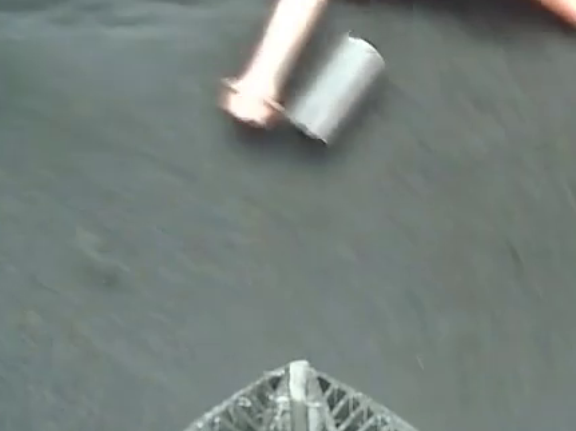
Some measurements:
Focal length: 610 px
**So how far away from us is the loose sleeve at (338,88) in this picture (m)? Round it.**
0.21

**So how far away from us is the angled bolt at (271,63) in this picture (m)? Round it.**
0.20

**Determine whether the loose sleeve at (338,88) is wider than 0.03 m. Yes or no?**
No.

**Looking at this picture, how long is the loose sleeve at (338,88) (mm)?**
38

